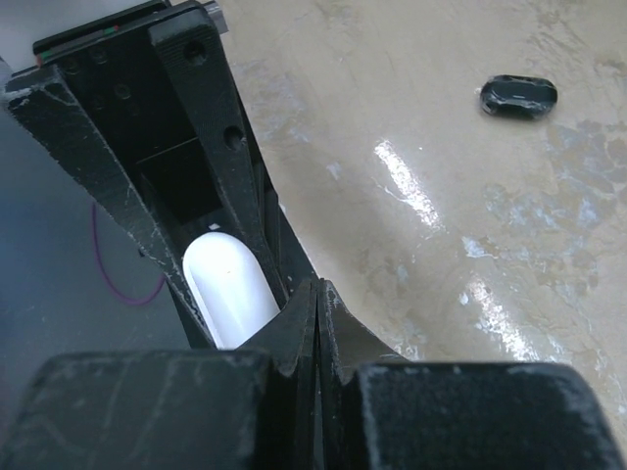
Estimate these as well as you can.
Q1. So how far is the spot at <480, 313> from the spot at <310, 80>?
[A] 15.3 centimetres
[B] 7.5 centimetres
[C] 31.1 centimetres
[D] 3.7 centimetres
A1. C

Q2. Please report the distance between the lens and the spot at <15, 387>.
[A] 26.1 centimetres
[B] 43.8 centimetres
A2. B

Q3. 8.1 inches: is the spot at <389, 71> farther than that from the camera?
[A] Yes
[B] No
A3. A

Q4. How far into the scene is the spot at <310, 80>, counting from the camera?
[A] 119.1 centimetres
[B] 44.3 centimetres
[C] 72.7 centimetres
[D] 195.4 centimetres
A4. B

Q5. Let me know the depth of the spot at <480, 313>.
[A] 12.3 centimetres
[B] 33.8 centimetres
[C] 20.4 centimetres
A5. B

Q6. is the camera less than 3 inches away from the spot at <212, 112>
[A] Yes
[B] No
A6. B

